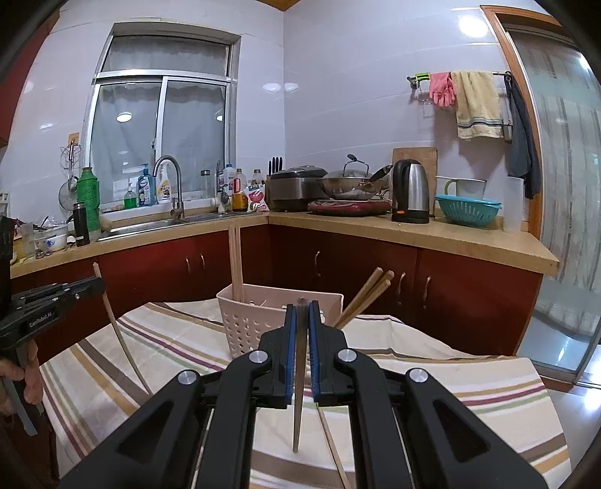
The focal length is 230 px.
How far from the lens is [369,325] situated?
0.52 metres

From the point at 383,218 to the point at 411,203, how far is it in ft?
0.50

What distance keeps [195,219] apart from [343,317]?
1.06 metres

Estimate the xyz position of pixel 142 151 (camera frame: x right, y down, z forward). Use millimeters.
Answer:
(-1094, -703, 1188)

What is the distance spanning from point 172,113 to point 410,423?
1.91 m

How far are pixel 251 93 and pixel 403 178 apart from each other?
4.766 feet

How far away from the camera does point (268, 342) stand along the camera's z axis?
3.49 inches

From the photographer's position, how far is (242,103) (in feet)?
4.72

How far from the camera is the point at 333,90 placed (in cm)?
129.7

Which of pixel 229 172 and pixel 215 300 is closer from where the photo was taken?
pixel 215 300

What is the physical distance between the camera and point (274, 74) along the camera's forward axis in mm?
1539

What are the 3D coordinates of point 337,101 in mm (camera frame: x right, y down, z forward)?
(247, -1027, 1301)

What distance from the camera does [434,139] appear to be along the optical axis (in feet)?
3.05

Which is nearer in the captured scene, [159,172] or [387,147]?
[387,147]

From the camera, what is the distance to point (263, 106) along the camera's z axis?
1.56 m

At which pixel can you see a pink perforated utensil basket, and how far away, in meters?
(248, 320), 0.324 meters

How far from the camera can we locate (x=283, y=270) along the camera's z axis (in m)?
1.10

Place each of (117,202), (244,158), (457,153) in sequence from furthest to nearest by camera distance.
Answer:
1. (244,158)
2. (117,202)
3. (457,153)
